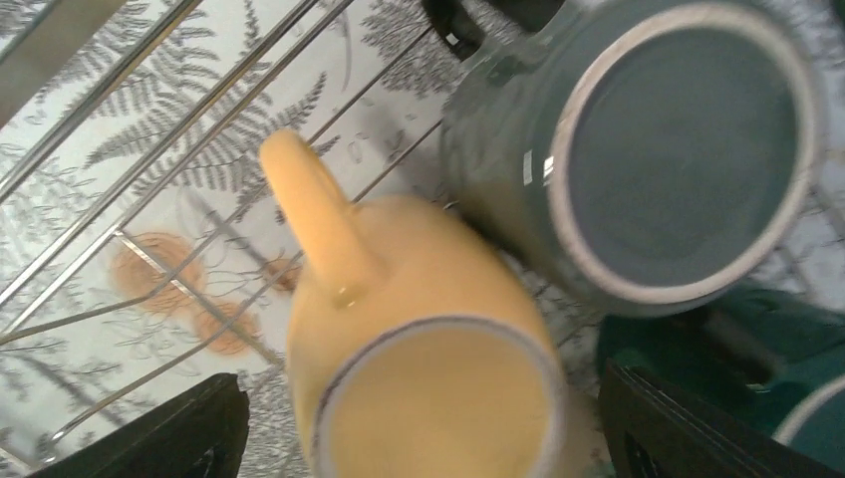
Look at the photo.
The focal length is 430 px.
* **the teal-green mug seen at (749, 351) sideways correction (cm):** right 10.2
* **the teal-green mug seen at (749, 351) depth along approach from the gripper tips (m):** 0.040
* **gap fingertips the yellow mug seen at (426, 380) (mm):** 10
